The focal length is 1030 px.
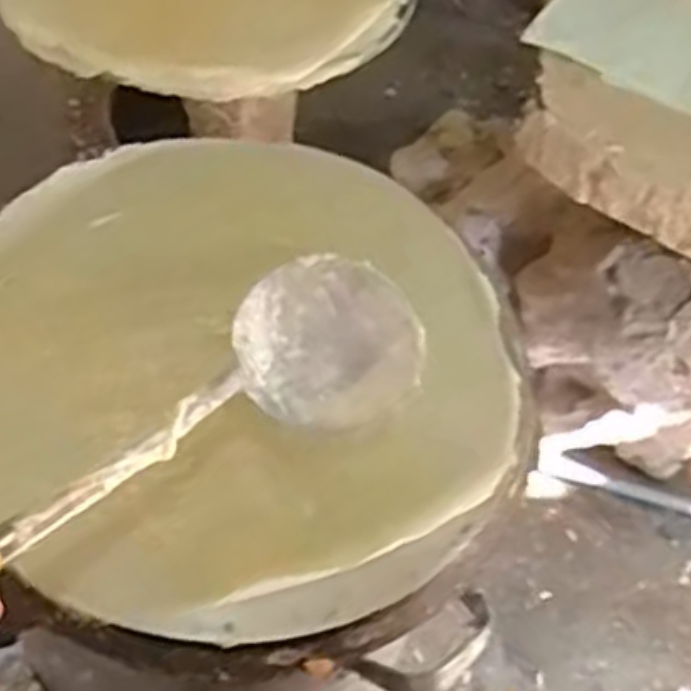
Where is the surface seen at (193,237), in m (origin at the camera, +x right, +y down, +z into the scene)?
(-0.112, -0.079, 0.749)

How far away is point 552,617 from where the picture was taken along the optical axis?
1.507m

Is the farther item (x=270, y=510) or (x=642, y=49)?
(x=642, y=49)

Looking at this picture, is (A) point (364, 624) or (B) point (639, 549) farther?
(B) point (639, 549)

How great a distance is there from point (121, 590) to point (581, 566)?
1119 millimetres

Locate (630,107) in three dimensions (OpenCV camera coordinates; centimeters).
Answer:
(28.3, -23.7, 104.0)

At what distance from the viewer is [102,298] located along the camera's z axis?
67.6cm

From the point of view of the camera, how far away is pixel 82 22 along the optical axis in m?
0.899

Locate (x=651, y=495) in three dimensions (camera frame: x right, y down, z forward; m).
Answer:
(0.479, 0.235, 1.666)

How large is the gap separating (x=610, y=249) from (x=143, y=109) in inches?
25.99

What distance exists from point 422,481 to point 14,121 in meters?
1.460

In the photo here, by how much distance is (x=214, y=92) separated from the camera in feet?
2.865

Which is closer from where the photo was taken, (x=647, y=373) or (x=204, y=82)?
(x=204, y=82)

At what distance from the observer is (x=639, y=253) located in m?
1.322

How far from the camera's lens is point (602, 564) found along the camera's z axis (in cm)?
158.6

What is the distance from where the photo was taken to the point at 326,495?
2.080 ft

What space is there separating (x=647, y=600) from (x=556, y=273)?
521 mm

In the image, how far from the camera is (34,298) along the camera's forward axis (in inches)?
26.65

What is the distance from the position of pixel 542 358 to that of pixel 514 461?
0.856 m

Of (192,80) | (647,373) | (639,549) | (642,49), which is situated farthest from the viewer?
(639,549)

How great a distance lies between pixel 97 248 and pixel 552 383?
1.065m

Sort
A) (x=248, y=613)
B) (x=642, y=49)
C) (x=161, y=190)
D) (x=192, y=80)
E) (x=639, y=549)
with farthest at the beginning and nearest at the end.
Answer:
(x=639, y=549), (x=642, y=49), (x=192, y=80), (x=161, y=190), (x=248, y=613)

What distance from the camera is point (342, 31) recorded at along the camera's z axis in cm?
91.2
